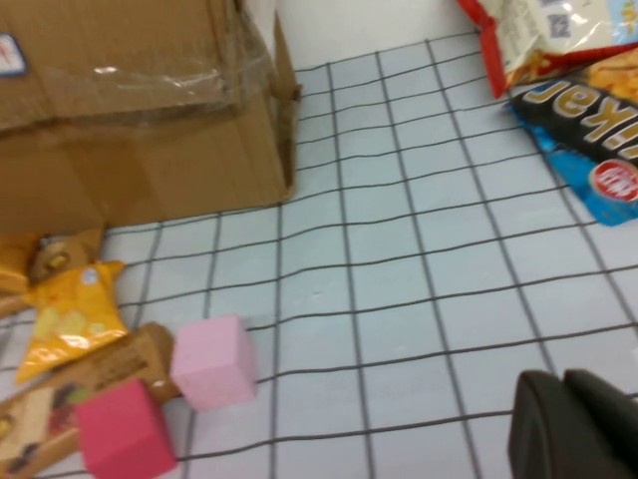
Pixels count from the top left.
Is the width of the pink cube at pixel (213,368) too great for fingers that open to 1 in?
yep

In the picture, would the pink cube at pixel (213,368) be moved right or left to get to the yellow bag at pixel (78,319)?
left

Someone wants to drag the pink cube at pixel (213,368) to the yellow-brown packet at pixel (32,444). Do they drag it right or left in the picture?
left

To land on the yellow bag at pixel (78,319), should the yellow-brown packet move up or down on screen?
up

In the image, to move the pink cube at pixel (213,368) to the yellow-brown packet, is the direction down or up?
down

